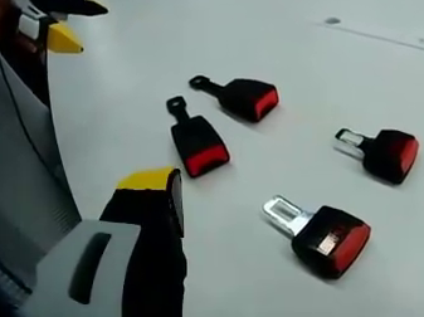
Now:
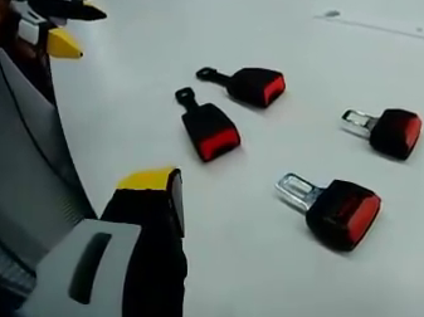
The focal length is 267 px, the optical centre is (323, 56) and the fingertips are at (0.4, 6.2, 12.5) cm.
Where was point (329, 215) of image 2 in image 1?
[315, 243]
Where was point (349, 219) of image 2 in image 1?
[336, 248]
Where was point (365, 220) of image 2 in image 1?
[353, 250]
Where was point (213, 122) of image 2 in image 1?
[202, 137]
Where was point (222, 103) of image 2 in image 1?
[212, 116]
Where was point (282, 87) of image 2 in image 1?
[275, 101]
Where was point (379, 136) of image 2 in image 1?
[373, 158]
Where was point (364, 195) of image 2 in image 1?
[353, 224]
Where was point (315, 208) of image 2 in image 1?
[302, 234]
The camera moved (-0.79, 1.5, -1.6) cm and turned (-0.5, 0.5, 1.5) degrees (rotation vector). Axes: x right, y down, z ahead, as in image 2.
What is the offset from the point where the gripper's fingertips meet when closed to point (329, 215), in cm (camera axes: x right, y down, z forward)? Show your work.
In image 1: (315, 243)
Lens distortion: too large to triangulate
Depth by eye ≈ 17.8 cm
Right of the camera ≈ 0.4 cm
Down from the camera ≈ 12.2 cm
From the fingertips = (right, down, depth) - fingertips = (0.4, 12.2, 17.8) - (0.4, 6.2, 12.5) = (0.0, 6.0, 5.3) cm
Between the fingers? no
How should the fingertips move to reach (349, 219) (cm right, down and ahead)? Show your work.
In image 1: (336, 248)
Lens distortion: too large to triangulate
Depth by eye ≈ 17.3 cm
Right of the camera ≈ 1.9 cm
Down from the camera ≈ 12.3 cm
From the fingertips = (right, down, depth) - fingertips = (1.9, 12.3, 17.3) - (0.4, 6.2, 12.5) = (1.5, 6.1, 4.8) cm
Between the fingers? no
